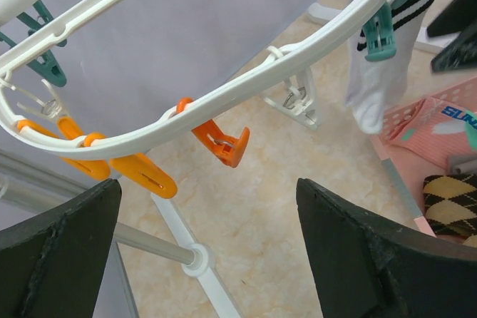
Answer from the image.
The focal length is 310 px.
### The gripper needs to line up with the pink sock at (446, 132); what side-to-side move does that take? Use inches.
right by 12.9 inches

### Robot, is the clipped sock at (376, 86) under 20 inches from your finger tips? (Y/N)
Y

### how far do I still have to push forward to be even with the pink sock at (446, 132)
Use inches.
8.0 inches

